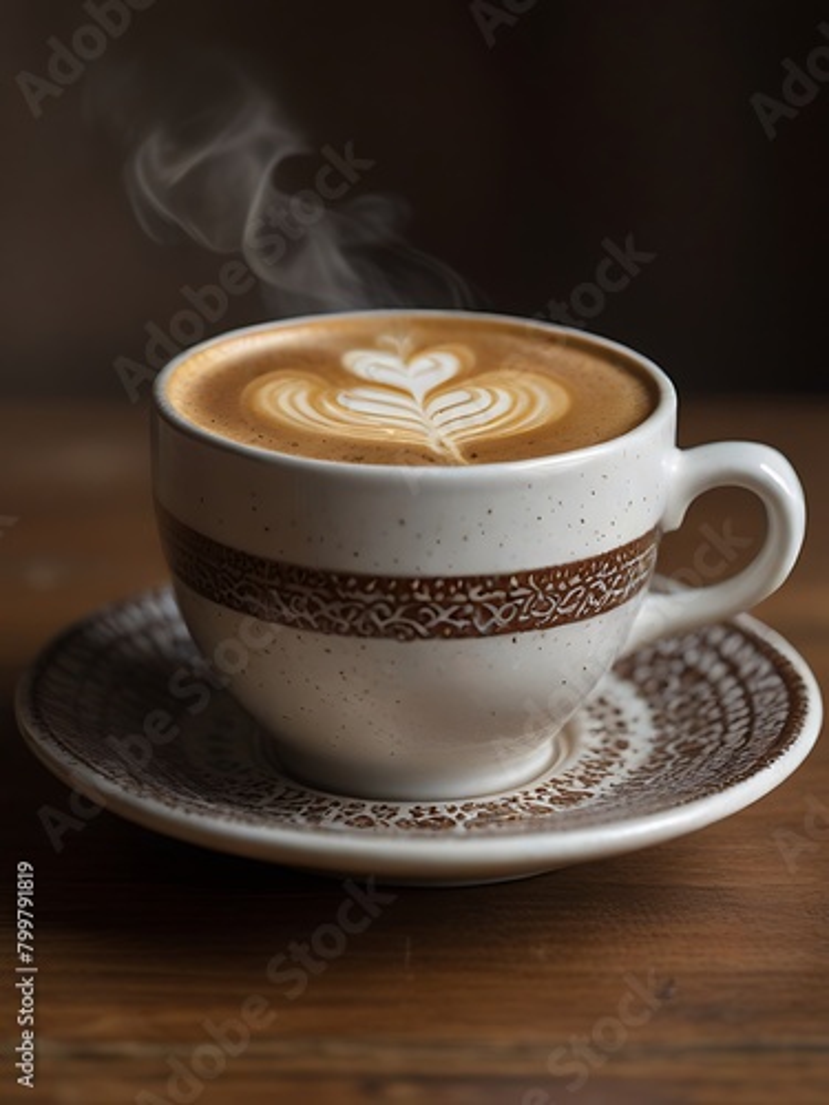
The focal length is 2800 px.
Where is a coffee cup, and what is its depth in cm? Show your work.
Location: (432, 533)
Edge pixels: (162, 533), (799, 538)
Size in pixels = sqrt((799 - 162)^2 + (538 - 533)^2) = 637 px
Physical size ≈ 11.4 cm
Distance = focal length * physical size / size in pixels = 2800 * 11.4 / 637 = 50.1 cm
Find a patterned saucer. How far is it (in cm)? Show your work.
Location: (575, 809)
Edge pixels: (32, 743), (801, 756)
Size in pixels = sqrt((801 - 32)^2 + (756 - 743)^2) = 769 px
Physical size ≈ 14.4 cm
Distance = focal length * physical size / size in pixels = 2800 * 14.4 / 769 = 52.4 cm
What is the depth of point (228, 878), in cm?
49.7
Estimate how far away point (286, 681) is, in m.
0.501
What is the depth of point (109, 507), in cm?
69.9
